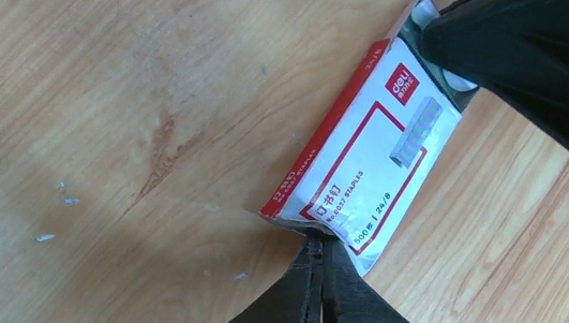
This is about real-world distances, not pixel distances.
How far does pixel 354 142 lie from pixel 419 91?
0.030m

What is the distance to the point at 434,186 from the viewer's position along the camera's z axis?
17.0 cm

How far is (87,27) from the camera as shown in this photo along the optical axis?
12.0 cm

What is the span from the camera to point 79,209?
12.3 cm

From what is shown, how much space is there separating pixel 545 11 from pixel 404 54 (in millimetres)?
46

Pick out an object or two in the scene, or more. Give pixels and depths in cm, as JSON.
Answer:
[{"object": "small white-and-red box", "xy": [377, 161], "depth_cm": 14.7}]

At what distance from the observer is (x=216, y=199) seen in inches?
5.41

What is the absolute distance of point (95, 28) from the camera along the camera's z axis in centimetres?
12.1

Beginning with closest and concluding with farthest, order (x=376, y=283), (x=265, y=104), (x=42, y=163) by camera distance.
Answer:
(x=42, y=163) < (x=265, y=104) < (x=376, y=283)

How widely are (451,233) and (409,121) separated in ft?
0.177

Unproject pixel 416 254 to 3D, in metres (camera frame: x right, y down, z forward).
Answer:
(0.050, 0.035, 0.170)

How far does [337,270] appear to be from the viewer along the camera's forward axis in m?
0.108

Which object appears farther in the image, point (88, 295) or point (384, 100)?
point (384, 100)

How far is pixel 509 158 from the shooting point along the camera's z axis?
185 millimetres

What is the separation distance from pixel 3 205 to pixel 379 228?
0.342 feet

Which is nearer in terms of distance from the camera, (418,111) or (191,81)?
(191,81)

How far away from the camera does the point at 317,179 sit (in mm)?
140

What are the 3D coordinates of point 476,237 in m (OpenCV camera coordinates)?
(0.079, 0.031, 0.182)
